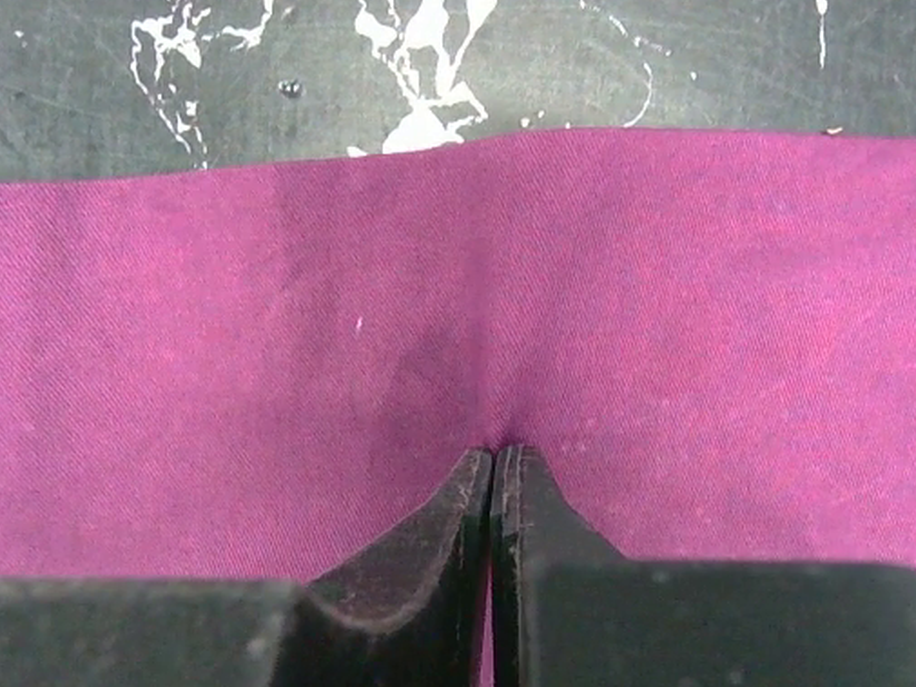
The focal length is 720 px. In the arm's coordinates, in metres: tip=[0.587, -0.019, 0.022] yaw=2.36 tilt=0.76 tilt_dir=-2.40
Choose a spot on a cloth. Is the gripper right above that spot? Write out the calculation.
Cloth: pixel (764, 345)
Spot straight below the gripper: (495, 458)
Gap right in the image: about 0.054 m
Gap up in the image: about 0.024 m
Image right, in the arm's axes = (cos(yaw), sin(yaw)) = (cos(2.36), sin(2.36)) = (-0.710, 0.704)
Image up, in the arm's axes = (-sin(yaw), cos(yaw)) = (-0.704, -0.710)
Move = gap right * image right + gap up * image up = 0.054 * (-0.710, 0.704) + 0.024 * (-0.704, -0.710) = (-0.055, 0.021) m
Target = tip + move = (0.587, -0.019) + (-0.055, 0.021) = (0.532, 0.002) m
Distance to move = sqrt((-0.055)^2 + 0.021^2) = 0.059 m
Lined up (within 0.02 m)? 0.059 >= 0.02, so no
